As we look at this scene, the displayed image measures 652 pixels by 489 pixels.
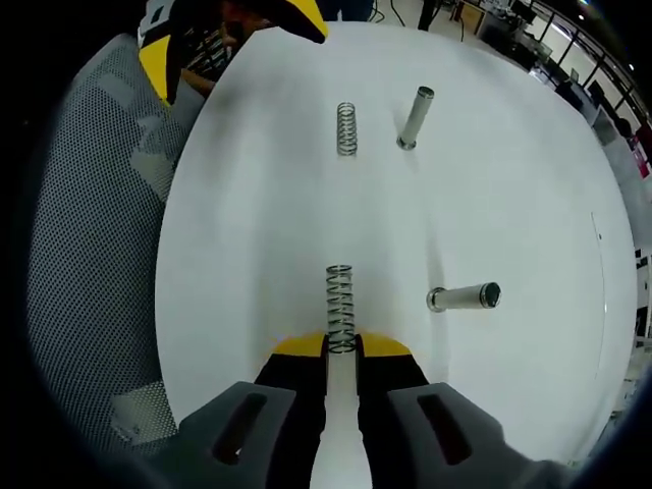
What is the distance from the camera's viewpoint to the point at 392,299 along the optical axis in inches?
5.04

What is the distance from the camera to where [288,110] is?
0.578 ft

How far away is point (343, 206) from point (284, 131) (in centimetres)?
8.9

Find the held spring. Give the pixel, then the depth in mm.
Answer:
(338, 300), 128 mm

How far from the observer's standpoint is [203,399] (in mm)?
105

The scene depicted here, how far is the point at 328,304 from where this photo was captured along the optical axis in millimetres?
128

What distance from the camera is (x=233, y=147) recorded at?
0.164 metres

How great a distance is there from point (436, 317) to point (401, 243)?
5.5 centimetres

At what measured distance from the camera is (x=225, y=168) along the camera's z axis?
158mm

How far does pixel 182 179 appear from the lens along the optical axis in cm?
15.7

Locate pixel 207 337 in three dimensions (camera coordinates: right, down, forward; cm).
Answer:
(-8.8, 6.8, 12.0)

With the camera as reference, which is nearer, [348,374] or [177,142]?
[348,374]

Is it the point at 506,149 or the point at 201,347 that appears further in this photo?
the point at 506,149

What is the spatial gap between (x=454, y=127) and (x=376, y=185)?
121mm

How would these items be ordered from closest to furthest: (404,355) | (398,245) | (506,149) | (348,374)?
(404,355)
(348,374)
(398,245)
(506,149)

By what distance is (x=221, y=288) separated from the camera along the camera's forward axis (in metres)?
0.130

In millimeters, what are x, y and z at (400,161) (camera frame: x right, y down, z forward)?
(53, -63, 157)

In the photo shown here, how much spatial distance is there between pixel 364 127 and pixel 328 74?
103mm
